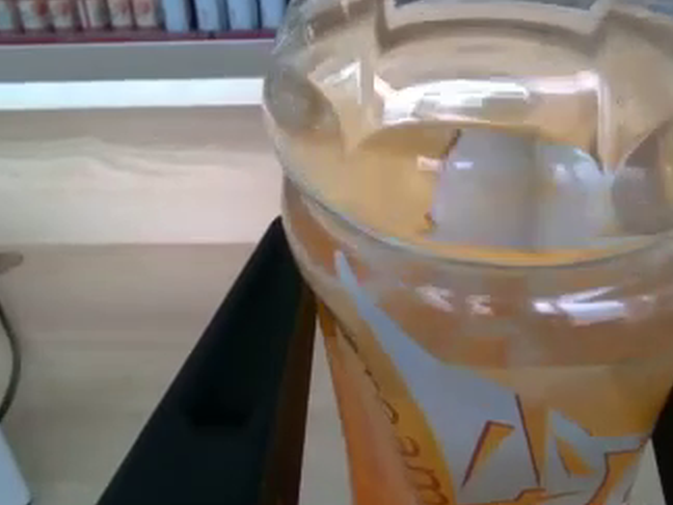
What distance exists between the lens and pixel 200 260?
1.931 ft

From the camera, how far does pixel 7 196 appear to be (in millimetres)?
626

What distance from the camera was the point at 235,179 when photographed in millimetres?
581

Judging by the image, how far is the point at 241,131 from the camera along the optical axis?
1.833 ft

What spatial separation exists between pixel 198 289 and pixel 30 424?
0.156m

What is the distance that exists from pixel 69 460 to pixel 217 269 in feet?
0.674

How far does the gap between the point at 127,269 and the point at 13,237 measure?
5.02 inches

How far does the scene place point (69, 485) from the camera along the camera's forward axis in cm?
38.5

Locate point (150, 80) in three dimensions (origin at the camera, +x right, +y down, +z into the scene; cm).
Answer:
(-11.8, -11.2, 46.2)

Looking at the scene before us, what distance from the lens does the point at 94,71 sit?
0.490 meters

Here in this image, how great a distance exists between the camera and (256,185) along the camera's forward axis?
0.579 meters

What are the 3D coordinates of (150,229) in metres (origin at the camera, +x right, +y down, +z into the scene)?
(-0.157, -0.020, 0.617)

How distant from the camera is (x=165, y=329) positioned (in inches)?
19.93

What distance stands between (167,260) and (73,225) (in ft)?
0.320

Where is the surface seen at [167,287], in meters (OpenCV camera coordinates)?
(-0.129, 0.028, 0.556)

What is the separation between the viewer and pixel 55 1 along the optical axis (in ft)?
5.567

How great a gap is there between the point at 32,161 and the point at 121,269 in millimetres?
120

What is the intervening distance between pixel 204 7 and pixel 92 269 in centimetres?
127.5
